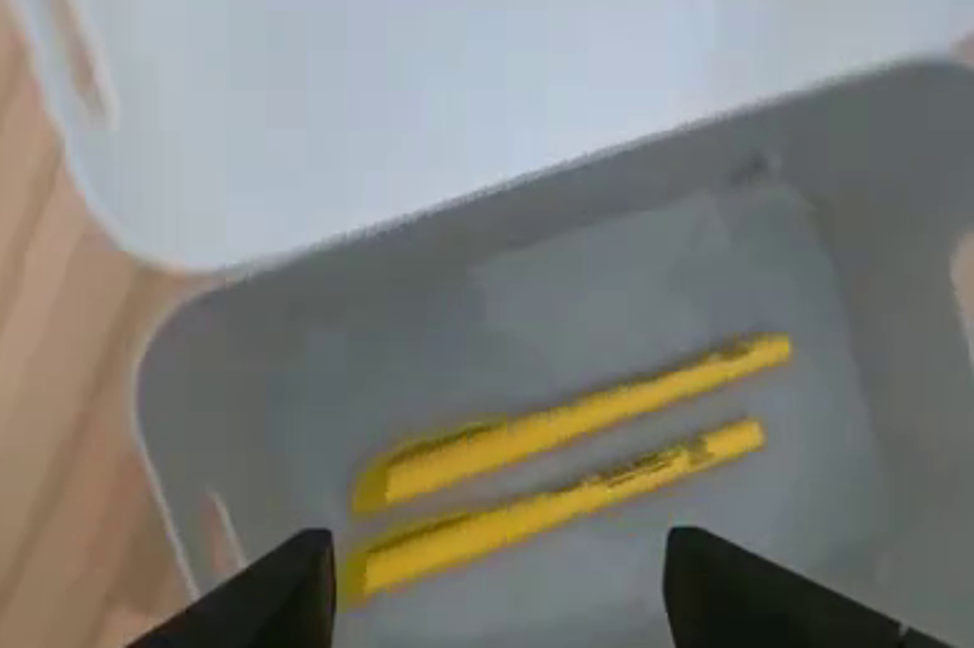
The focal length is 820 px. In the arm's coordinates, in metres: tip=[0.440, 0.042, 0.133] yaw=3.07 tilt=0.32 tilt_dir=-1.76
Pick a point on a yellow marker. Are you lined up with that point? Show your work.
Yellow marker: at (430, 463)
Where the gripper would land: (453, 482)
Offset right in the picture ≈ -0.007 m
Offset up in the picture ≈ 0.005 m
Picture right, in the arm's axes = (cos(yaw), sin(yaw)) = (cos(3.07), sin(3.07)) = (-0.997, 0.072)
Picture up, in the arm's axes = (-sin(yaw), cos(yaw)) = (-0.072, -0.997)
Move = offset right × picture right + offset up × picture up = -0.007 × (-0.997, 0.072) + 0.005 × (-0.072, -0.997) = (0.007, -0.005) m
Goal = tip + move = (0.440, 0.042) + (0.007, -0.005) = (0.447, 0.037) m
Distance to move = √(0.007² + (-0.005)²) = 0.009 m
Lined up (within 0.02 m)? 0.009 < 0.02, so yes
